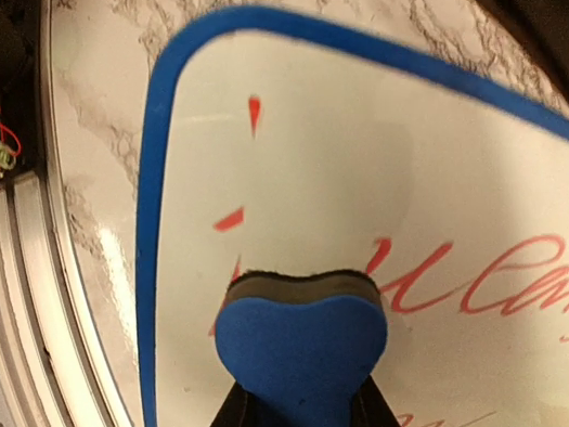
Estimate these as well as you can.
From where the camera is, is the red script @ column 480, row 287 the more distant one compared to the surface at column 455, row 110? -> Yes.
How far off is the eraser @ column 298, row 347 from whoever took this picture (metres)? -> 0.073
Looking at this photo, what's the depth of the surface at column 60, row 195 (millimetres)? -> 218
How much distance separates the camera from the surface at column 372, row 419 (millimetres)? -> 68
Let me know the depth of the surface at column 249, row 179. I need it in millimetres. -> 75
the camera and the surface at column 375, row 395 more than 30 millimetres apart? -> Yes.
